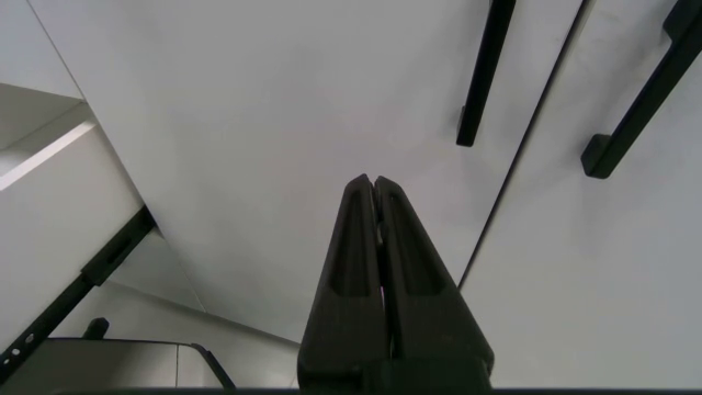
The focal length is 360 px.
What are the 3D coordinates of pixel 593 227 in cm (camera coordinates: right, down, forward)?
(18.5, 2.2, 26.7)

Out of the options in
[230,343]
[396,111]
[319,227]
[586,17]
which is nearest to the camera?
[586,17]

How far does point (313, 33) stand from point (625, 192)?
0.770 ft

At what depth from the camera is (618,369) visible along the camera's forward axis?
385 millimetres

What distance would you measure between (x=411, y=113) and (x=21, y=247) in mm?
378

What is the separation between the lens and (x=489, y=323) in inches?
15.71

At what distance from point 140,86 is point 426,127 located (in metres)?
0.247

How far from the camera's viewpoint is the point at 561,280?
0.316m

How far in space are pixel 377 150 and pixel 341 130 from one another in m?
0.032

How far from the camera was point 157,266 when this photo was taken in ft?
1.954

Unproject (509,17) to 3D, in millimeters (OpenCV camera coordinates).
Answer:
(81, -91, 178)

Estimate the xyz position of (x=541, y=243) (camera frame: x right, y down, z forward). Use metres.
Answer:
(0.158, 0.037, 0.293)

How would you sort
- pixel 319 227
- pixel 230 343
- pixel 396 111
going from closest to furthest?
pixel 396 111 < pixel 319 227 < pixel 230 343

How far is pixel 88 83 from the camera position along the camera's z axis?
12.82 inches

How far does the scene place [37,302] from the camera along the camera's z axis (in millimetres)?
360

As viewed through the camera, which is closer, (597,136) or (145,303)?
(597,136)

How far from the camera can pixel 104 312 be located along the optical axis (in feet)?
2.443

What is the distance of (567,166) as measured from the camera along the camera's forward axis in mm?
239

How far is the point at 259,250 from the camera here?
448mm

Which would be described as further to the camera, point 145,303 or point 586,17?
point 145,303

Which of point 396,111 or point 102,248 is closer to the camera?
point 396,111

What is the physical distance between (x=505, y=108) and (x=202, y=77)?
0.225 meters

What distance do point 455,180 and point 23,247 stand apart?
401 millimetres
